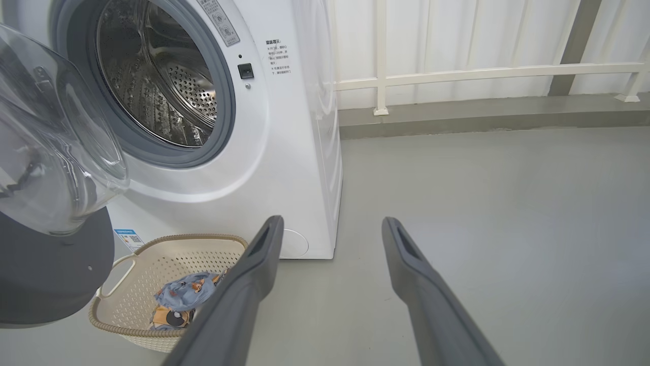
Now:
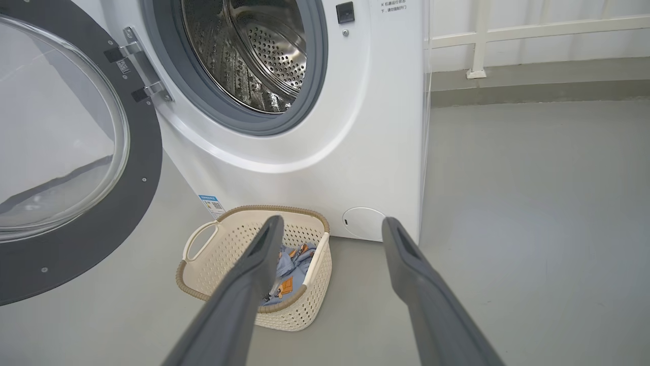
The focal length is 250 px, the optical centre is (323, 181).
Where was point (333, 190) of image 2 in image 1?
[251, 215]
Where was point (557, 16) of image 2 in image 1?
[437, 67]
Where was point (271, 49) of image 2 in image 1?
[192, 86]
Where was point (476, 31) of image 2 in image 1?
[377, 77]
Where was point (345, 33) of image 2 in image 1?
[248, 86]
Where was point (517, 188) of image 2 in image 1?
[409, 204]
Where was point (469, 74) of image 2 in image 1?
[375, 111]
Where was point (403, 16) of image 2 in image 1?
[289, 77]
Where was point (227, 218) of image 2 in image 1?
[146, 250]
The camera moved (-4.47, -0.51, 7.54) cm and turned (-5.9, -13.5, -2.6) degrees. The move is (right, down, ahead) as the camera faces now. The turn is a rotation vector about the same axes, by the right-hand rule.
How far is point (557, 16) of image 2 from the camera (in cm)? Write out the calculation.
Match in image 1: (437, 67)
Lens distortion: too large to triangulate
Depth by eye ≈ 79.2 cm
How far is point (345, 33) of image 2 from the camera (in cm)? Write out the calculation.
Match in image 1: (248, 86)
Lens distortion: small
With the camera's turn undone = (248, 86) rotated by (5.9, 13.5, 2.6) degrees = (312, 58)
Disparity in x = 312 − 345 = -33 px
Pixels from centre = 312 − 323 = -11 px
Depth = (focal length × move right − pixels from centre × move ahead) / disparity = (250 × (-4.47) − (-11) × 7.54) / (-33) = (-1117.5 − (-82.94)) / (-33) = -1034.56 / (-33) = 31.4 cm
